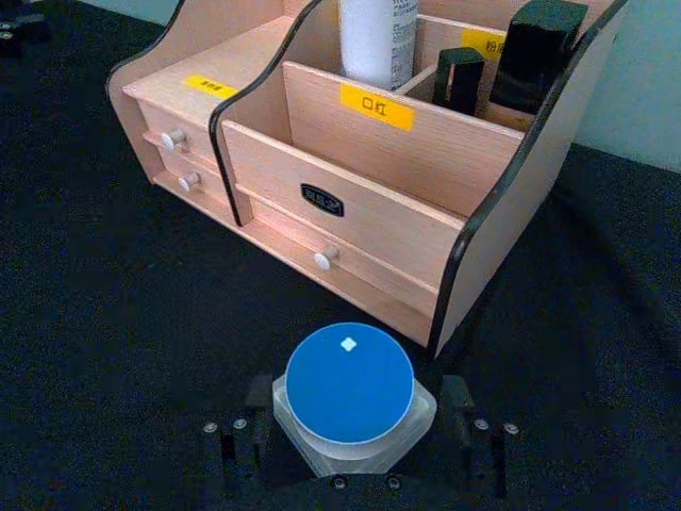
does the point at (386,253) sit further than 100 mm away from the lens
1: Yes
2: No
1
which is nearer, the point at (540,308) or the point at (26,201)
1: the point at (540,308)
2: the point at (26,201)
1
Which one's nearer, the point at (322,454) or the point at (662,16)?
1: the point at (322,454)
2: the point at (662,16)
1
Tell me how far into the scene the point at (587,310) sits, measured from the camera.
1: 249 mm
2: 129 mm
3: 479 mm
1
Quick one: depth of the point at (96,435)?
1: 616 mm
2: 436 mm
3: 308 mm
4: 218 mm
4
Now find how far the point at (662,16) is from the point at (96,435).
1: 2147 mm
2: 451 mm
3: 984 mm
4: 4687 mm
2
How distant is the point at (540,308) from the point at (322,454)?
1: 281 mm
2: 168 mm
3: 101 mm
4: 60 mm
2
